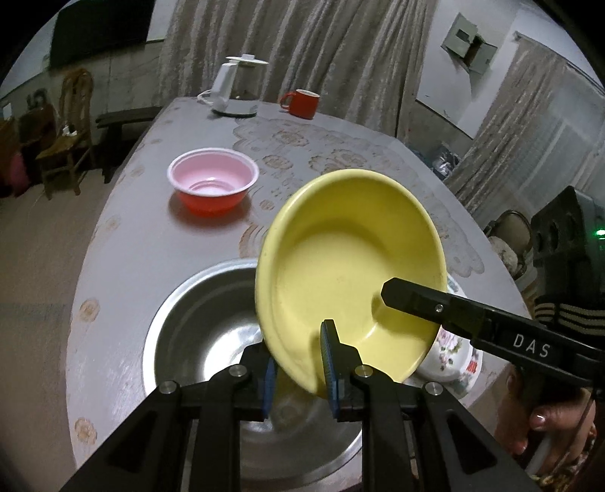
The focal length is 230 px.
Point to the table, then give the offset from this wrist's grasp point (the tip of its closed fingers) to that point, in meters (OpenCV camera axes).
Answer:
[124, 242], offset (-0.205, -0.061, 0.084)

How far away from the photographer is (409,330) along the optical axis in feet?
0.438

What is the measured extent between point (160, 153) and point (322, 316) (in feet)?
1.342

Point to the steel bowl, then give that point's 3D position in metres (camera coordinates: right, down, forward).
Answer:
[197,314], at (-0.080, 0.039, 0.166)

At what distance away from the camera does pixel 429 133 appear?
209.4 cm

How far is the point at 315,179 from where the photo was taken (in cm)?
10.0

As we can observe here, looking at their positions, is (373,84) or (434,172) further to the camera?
(434,172)

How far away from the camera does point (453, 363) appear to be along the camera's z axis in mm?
221

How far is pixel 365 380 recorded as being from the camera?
0.232 ft

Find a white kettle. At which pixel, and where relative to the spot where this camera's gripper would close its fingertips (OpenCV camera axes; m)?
(238, 89), offset (-0.161, -0.488, 0.332)

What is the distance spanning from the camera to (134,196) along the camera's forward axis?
257 mm

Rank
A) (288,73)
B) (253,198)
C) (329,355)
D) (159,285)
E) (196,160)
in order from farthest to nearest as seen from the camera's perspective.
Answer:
(288,73), (253,198), (196,160), (159,285), (329,355)

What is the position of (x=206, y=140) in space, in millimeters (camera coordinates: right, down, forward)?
(-191, -253, 398)

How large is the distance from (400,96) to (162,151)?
1913mm

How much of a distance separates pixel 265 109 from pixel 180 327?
703 millimetres

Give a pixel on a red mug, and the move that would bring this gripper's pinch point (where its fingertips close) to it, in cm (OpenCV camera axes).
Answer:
(302,102), offset (0.7, -53.8, 46.7)

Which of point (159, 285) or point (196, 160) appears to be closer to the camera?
point (159, 285)

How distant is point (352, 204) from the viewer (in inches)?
5.05

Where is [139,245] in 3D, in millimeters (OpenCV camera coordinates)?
(-184, -22, 219)

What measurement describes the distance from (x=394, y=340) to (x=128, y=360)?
21.4 centimetres

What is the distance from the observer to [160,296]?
19.7 cm

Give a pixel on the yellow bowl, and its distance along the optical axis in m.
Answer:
(351, 261), 0.143 m
